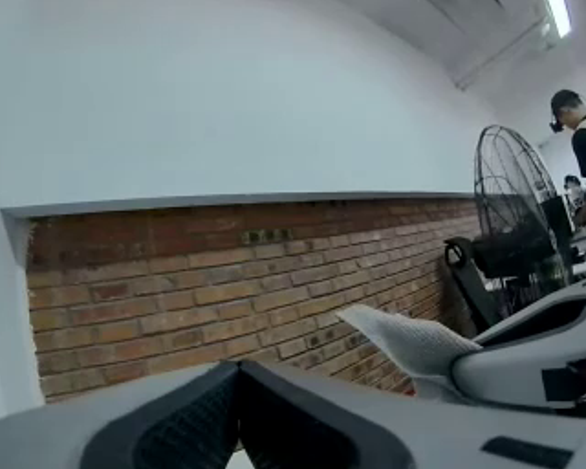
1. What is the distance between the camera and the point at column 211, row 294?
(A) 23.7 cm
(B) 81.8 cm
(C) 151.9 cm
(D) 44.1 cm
B
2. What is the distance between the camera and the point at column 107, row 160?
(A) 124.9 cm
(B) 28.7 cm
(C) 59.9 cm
C
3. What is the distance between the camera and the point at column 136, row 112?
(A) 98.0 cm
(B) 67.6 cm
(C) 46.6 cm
B
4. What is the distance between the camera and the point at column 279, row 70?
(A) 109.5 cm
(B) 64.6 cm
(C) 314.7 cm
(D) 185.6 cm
A
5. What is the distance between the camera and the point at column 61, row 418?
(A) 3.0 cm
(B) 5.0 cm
B
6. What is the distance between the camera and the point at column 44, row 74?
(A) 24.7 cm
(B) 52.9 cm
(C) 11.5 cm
B
